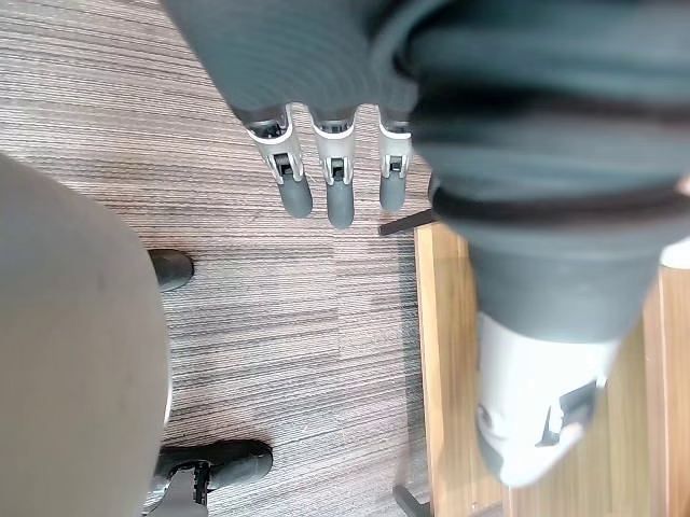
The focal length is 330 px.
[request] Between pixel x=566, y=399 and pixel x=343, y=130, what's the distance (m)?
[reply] They're about 0.100 m apart.
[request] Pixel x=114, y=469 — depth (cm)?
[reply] It's about 11.6 cm away.
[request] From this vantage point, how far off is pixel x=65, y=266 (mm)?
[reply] I'd say 118 mm.
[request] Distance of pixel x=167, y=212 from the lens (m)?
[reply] 0.491 m.
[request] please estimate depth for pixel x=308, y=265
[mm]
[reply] That's 582 mm.
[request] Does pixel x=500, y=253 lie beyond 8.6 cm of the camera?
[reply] nope
